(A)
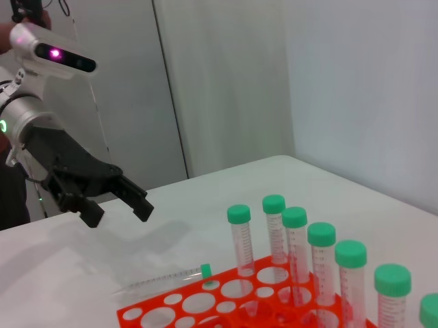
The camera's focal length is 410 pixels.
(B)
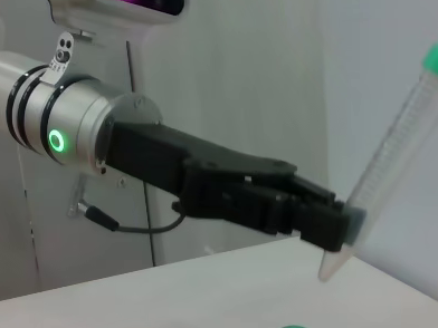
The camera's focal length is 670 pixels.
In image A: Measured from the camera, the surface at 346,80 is 69.0 centimeters away.
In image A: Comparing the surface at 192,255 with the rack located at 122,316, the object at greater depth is the surface at 192,255.
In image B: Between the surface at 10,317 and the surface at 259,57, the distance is 79.6 centimeters.
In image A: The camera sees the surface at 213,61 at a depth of 159.0 centimeters.
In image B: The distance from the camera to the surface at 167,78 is 188.9 centimeters.
